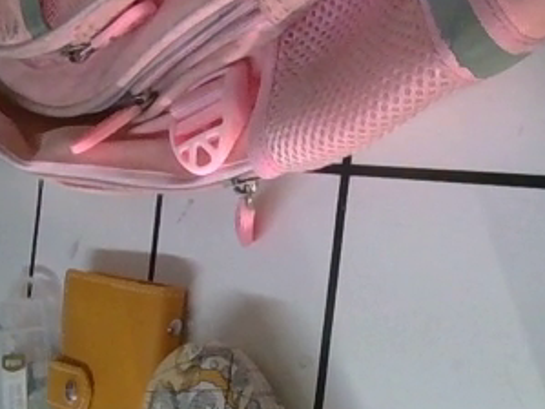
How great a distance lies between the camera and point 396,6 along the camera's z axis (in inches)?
7.83

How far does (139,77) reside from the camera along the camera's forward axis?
10.97 inches

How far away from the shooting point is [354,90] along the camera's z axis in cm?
19.9

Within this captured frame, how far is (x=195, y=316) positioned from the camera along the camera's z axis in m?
0.298

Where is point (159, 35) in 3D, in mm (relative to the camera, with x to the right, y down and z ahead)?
(-40, -60, 261)

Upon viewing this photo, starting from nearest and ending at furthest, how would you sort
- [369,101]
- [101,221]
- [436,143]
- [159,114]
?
[369,101]
[436,143]
[159,114]
[101,221]

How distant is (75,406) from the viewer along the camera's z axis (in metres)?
0.315

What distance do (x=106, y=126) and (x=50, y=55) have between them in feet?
0.172

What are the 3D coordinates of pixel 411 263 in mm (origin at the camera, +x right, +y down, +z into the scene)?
(45, 19, 232)

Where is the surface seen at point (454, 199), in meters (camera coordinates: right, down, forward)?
(0.057, -0.001, 0.224)

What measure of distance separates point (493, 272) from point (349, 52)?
0.078 meters

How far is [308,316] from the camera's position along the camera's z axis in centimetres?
25.8

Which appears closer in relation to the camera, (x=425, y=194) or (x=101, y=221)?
(x=425, y=194)

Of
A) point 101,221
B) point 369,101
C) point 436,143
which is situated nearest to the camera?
point 369,101

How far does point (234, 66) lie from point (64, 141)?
8.3 cm

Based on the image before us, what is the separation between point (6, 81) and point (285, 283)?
0.563 ft

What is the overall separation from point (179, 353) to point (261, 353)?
3.2cm

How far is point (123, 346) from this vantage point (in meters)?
0.301

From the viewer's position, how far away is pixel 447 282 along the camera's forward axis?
22.3 cm

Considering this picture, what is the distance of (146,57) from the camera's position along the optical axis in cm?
26.8

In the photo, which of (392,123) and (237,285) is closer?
(392,123)

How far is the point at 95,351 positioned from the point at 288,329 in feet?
0.323

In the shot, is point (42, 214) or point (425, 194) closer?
point (425, 194)
